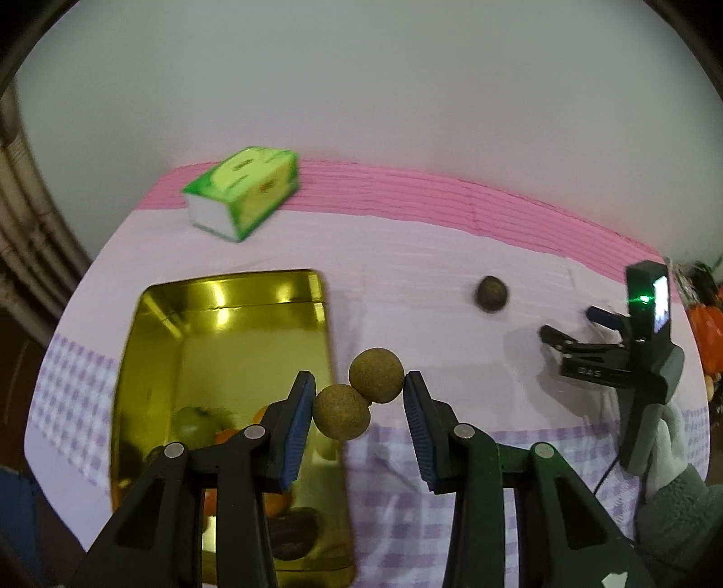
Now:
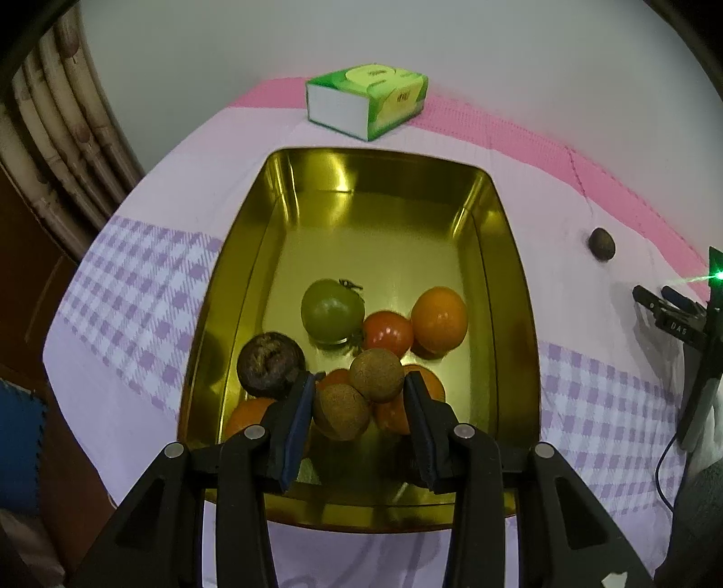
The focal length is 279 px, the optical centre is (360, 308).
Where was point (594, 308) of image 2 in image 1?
[477, 372]
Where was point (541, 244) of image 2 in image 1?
[408, 318]
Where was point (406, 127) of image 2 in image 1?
[279, 213]
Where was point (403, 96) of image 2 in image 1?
[267, 185]
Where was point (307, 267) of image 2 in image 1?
[185, 388]
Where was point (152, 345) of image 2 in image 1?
[97, 452]
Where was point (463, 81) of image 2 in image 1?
[344, 140]
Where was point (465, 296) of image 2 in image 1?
hidden
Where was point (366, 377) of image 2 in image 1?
hidden
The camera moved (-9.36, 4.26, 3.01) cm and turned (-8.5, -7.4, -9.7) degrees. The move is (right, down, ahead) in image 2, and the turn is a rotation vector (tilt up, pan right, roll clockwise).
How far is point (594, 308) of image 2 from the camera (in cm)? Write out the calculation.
In image 1: (477, 372)
Lens distortion: too large to triangulate
Estimated depth ≈ 19.3 cm
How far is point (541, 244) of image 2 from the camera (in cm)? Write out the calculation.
In image 1: (408, 318)
Lens distortion: too large to triangulate
Estimated depth ≈ 22.0 cm
